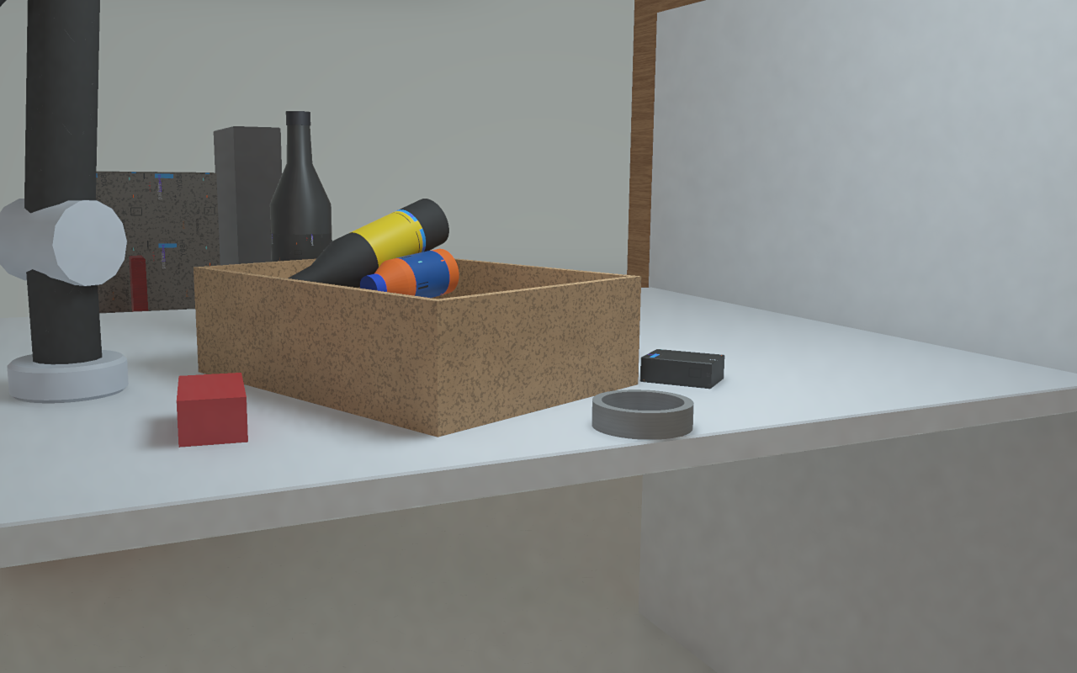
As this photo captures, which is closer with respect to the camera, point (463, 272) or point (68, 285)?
point (68, 285)

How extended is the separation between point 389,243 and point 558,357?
0.27 meters

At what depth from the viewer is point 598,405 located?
871 millimetres

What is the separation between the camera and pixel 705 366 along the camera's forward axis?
41.34 inches

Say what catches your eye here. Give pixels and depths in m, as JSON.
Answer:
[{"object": "box", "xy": [682, 368], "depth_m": 1.061}]

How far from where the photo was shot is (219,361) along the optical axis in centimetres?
107.5

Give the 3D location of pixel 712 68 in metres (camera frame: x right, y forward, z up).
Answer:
(0.316, 1.765, 0.488)

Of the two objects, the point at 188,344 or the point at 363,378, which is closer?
the point at 363,378

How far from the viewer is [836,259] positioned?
151.1 cm

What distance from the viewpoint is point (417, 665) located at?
74.18 inches

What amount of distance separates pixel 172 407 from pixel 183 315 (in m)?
0.63

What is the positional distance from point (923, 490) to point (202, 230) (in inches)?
83.20

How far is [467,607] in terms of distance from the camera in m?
2.13

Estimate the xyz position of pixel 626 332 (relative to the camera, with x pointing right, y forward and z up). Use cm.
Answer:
(9.4, 104.2, 0.4)

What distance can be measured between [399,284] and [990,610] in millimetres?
896

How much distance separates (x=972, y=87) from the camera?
126.9 cm

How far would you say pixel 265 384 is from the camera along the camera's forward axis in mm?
1018

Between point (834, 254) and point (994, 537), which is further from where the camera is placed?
point (834, 254)
